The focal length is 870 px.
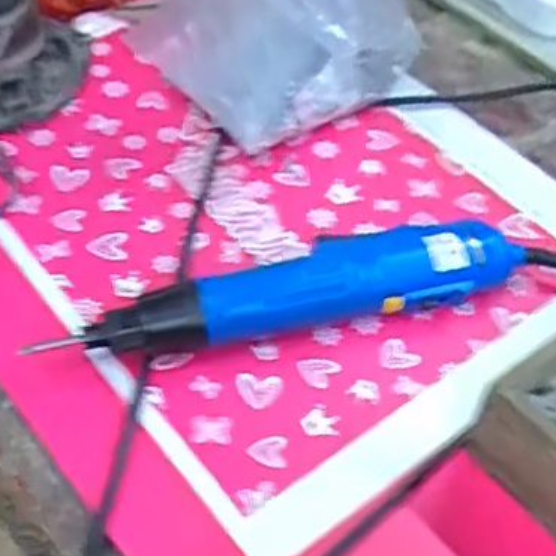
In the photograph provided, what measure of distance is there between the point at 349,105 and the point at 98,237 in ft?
0.668

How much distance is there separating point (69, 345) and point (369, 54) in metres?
0.283

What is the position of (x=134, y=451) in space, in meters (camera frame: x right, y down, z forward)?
(-0.075, 0.090, 0.451)

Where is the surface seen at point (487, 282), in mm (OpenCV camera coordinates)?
(121, 3, 504)

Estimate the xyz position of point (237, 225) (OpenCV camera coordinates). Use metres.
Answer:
(-0.025, -0.033, 0.550)

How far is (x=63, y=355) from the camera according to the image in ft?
1.488

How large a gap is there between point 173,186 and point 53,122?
0.328ft

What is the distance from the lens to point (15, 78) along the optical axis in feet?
1.966

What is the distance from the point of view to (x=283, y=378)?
46.9 centimetres

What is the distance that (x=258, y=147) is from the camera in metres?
0.579

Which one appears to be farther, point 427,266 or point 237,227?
point 237,227

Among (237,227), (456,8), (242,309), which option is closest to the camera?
(242,309)

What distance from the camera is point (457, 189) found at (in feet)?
1.919

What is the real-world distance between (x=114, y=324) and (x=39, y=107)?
22.1 centimetres

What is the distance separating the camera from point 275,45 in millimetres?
613

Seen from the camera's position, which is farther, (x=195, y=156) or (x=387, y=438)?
(x=195, y=156)

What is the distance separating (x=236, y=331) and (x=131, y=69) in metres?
0.251

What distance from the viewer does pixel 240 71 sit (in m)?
0.638

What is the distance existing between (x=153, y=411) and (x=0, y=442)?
78mm

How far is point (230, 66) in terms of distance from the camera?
24.80 inches

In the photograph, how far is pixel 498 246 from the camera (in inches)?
19.80

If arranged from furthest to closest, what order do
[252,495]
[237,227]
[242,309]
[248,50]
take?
[248,50] > [237,227] > [242,309] > [252,495]

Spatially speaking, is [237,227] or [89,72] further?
[89,72]
